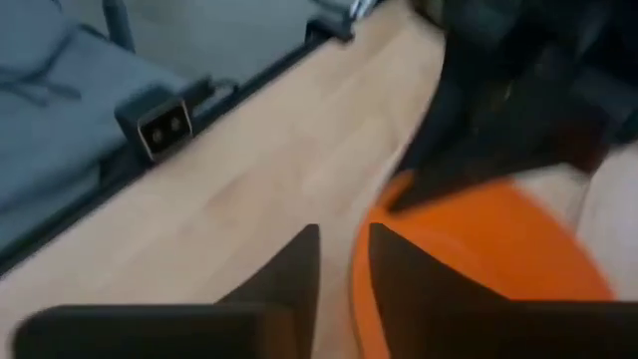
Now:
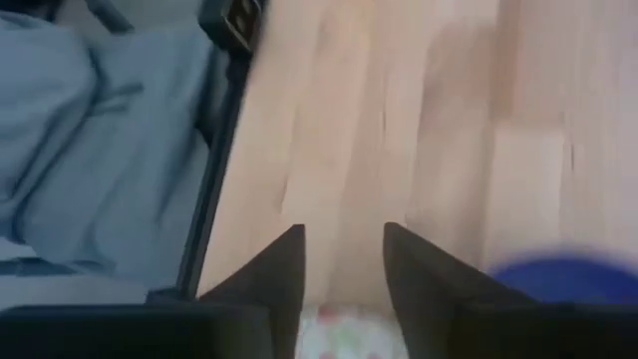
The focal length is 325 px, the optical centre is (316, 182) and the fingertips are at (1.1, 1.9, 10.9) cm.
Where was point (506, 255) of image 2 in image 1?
out of view
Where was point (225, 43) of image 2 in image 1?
[133, 142]
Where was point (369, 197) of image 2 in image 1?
out of view
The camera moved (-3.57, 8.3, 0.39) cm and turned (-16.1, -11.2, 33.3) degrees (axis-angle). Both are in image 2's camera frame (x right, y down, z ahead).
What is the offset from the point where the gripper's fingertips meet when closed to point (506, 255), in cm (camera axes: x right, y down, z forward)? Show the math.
Match in image 1: out of view, so can't triangulate
Depth ≈ 20.3 cm
Right of the camera = (x − centre x) × depth ÷ focal length = (506 − 316) × 20.3 ÷ 325 = 11.9 cm
Down from the camera = (y − centre y) × depth ÷ focal length = (255 − 182) × 20.3 ÷ 325 = 4.6 cm
From the fingertips = (right, down, depth) − fingertips = (11.9, 4.6, 20.3) − (1.1, 1.9, 10.9) = (10.8, 2.7, 9.4) cm
Between the fingers? no
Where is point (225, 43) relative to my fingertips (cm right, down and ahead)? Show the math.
Match in image 1: (133, 142)
Lens distortion: small
Corrected for the turn = (133, 142) rotated by (16.1, 11.2, -33.3) degrees = (185, 144)
Parallax in y = 144 − 43 = 101 px
Pixels from centre = 144 − 182 = -38 px
Depth = (focal length × move down − pixels from centre × move ahead) ÷ parallax = (325 × 8.3 − (-38) × 0.39) ÷ 101 = (2697.5 − (-14.82)) ÷ 101 = 2712.32 ÷ 101 = 26.9 cm
Right of the camera = (x − centre x) × depth ÷ focal length = (225 − 316) × 26.9 ÷ 325 = -7.5 cm
Down from the camera = (y − centre y) × depth ÷ focal length = (43 − 182) × 26.9 ÷ 325 = -11.5 cm
From the fingertips = (right, down, depth) − fingertips = (-7.5, -11.5, 26.9) − (1.1, 1.9, 10.9) = (-8.6, -13.4, 16.0) cm
Between the fingers? no
